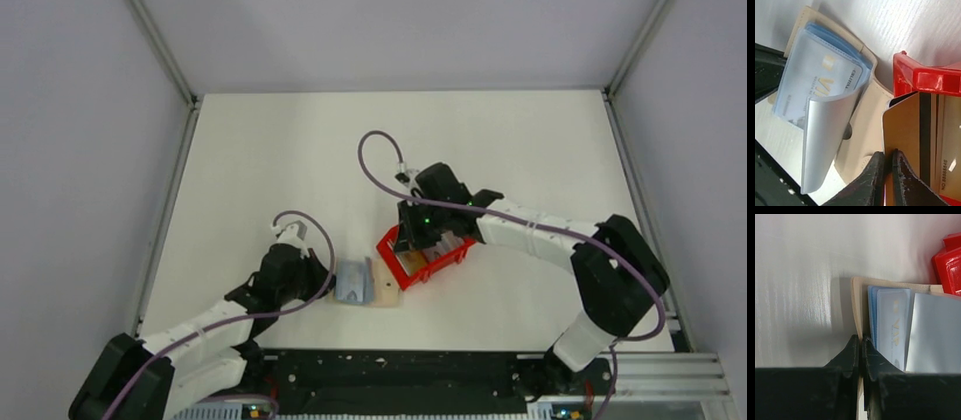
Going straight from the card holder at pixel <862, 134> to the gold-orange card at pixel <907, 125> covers 109 mm.
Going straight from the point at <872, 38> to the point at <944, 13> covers 61 mm.
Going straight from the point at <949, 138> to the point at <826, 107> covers 90 mm.
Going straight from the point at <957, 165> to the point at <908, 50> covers 89 mm.
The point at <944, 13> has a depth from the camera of 180 mm.
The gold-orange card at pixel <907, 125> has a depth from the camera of 138 mm.
